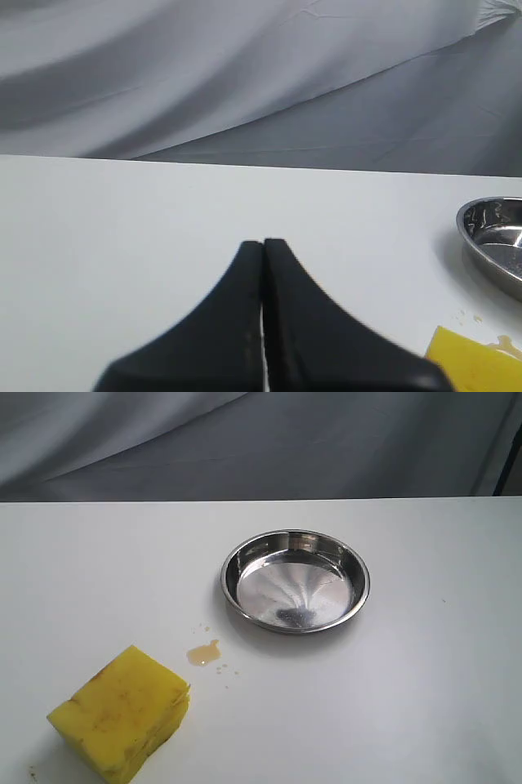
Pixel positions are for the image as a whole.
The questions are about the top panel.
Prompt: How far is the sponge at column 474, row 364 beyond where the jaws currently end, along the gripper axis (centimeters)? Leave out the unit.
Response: 10.7

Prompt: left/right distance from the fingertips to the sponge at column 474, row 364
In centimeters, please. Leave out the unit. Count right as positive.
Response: 14.0

